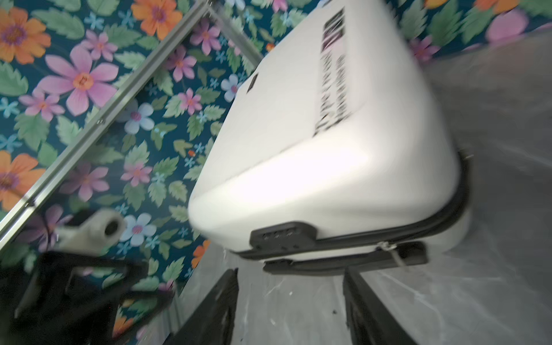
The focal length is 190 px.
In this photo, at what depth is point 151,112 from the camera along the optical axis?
21.76 inches

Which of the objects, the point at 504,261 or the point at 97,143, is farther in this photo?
the point at 97,143

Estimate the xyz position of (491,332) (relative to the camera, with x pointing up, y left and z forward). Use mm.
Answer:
(-144, -185, 177)

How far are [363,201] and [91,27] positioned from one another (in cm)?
69.6

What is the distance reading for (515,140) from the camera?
236 millimetres

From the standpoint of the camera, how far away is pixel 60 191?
46.4cm

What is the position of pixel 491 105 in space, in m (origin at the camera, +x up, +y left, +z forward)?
(0.082, -0.287, 0.274)

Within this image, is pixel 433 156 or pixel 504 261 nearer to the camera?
pixel 433 156

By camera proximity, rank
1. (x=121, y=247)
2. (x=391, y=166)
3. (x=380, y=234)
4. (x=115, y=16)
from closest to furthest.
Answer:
(x=391, y=166) → (x=380, y=234) → (x=115, y=16) → (x=121, y=247)

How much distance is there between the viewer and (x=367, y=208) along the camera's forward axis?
0.137m

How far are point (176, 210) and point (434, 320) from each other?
2.180 feet

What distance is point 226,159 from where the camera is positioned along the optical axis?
9.50 inches

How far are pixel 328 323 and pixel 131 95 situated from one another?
2.078 feet

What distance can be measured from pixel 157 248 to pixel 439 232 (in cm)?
71.9

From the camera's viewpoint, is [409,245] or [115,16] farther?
[115,16]

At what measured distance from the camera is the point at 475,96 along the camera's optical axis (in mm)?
295

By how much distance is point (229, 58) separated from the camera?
2.181 feet

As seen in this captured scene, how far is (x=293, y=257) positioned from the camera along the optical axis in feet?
0.781

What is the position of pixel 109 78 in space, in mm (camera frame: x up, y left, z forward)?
(209, 453, 486)

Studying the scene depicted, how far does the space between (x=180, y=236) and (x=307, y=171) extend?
65.8 cm

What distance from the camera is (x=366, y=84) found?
0.443 feet

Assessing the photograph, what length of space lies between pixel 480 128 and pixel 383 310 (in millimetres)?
324

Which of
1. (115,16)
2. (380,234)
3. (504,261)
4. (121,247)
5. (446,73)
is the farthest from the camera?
(121,247)
